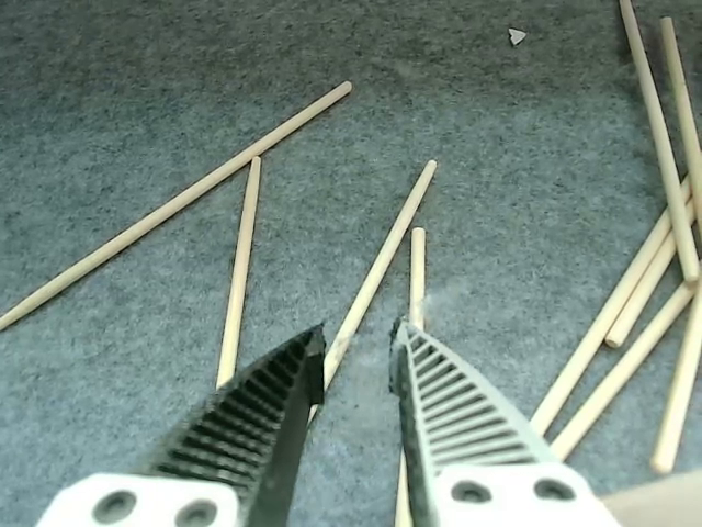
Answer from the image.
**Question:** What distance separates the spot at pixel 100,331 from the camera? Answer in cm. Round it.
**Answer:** 18 centimetres

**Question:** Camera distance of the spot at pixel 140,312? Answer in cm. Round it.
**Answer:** 19 centimetres

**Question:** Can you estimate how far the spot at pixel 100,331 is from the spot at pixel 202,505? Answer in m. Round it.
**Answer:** 0.13 metres

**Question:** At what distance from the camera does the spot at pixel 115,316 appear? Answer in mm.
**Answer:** 187 millimetres

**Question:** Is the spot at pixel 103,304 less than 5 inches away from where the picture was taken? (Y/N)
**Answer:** N

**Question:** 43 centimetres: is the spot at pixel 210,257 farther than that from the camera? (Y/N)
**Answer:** N

